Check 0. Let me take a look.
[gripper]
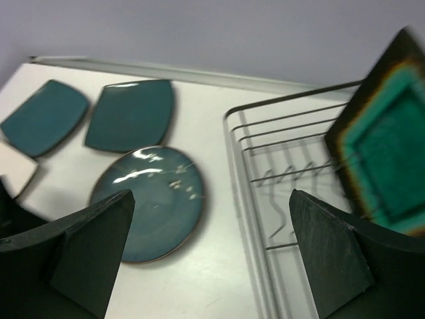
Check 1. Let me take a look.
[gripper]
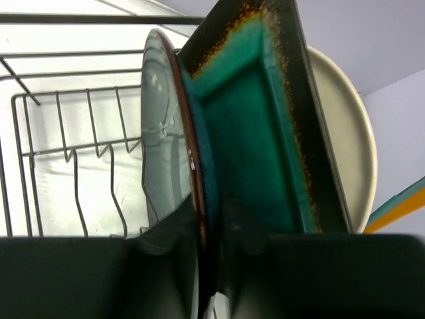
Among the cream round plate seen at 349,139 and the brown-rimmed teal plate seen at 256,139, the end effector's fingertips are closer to the brown-rimmed teal plate.
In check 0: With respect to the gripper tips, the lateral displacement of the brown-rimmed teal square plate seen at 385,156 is 21.0 cm right.
